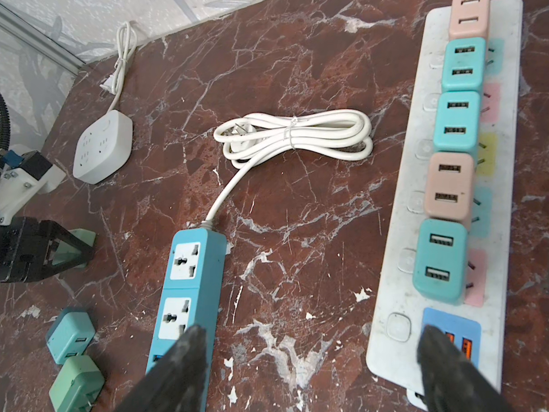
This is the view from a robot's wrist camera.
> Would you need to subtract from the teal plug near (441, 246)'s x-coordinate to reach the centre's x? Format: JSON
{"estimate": "yes"}
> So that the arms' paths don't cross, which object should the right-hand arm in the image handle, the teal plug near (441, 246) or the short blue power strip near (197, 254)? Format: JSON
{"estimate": "the teal plug"}
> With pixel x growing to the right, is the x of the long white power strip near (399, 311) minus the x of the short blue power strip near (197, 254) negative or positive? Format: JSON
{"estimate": "positive"}
